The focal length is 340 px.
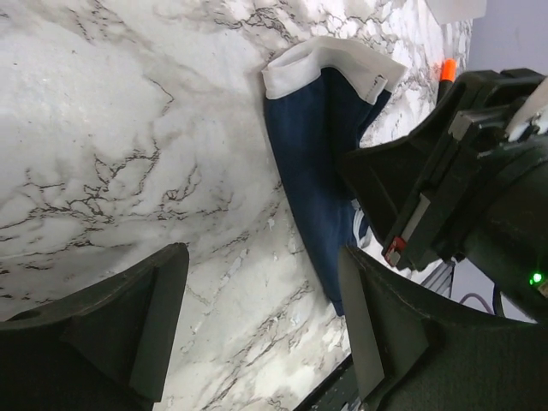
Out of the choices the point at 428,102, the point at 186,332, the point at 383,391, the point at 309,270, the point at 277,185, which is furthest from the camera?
the point at 428,102

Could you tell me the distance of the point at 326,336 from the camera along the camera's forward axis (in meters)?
0.329

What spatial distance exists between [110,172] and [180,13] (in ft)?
0.276

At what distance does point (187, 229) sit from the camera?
18.1 cm

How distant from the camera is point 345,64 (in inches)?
8.87

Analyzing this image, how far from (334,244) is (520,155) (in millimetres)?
169

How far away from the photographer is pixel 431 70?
1.596 feet

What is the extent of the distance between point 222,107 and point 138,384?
142 millimetres

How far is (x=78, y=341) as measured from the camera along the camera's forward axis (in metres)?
0.067

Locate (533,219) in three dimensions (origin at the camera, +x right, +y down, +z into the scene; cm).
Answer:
(9.7, 0.4, 12.5)

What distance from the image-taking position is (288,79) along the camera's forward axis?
214 mm

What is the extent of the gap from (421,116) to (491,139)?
390 mm

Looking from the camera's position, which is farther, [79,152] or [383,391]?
[79,152]

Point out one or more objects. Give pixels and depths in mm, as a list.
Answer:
- navy underwear (321,171): 255 mm

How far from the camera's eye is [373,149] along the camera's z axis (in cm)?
20.6

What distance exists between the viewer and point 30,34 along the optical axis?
0.380 feet

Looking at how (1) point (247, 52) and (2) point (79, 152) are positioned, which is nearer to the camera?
(2) point (79, 152)

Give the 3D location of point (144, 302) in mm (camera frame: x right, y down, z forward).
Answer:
(-40, 28, 100)
